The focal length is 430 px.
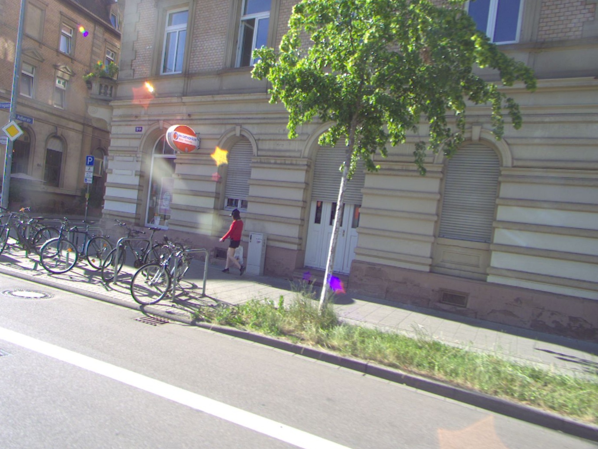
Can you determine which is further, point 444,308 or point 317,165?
point 317,165

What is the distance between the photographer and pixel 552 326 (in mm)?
8250

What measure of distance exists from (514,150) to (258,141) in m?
5.90

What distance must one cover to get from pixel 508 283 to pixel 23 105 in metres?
26.8

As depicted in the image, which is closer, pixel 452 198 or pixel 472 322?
pixel 472 322

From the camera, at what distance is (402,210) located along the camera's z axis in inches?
380

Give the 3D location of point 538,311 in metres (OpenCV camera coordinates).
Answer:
(4.42, 1.56, 8.37)

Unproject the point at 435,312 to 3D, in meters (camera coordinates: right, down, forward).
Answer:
(2.72, 1.71, 8.90)

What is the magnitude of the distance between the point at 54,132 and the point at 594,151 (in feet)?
92.6

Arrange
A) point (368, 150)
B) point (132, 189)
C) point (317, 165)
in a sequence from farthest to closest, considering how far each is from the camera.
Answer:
point (132, 189)
point (317, 165)
point (368, 150)

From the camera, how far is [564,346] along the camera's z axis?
7455 millimetres

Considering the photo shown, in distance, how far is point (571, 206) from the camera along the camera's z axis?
829 centimetres

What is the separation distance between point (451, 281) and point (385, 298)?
4.53 ft

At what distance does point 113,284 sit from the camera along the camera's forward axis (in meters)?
7.80

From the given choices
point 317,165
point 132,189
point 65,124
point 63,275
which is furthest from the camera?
point 65,124

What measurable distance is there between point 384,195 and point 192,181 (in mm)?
5648

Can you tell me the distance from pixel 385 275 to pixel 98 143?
27.3 metres

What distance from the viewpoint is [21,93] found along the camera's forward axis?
2442 cm

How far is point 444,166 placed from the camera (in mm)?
9298

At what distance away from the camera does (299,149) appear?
425 inches

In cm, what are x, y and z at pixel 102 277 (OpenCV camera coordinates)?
(-368, 96, 767)

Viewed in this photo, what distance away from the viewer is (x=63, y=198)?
2763cm

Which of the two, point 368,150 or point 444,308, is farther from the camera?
point 444,308
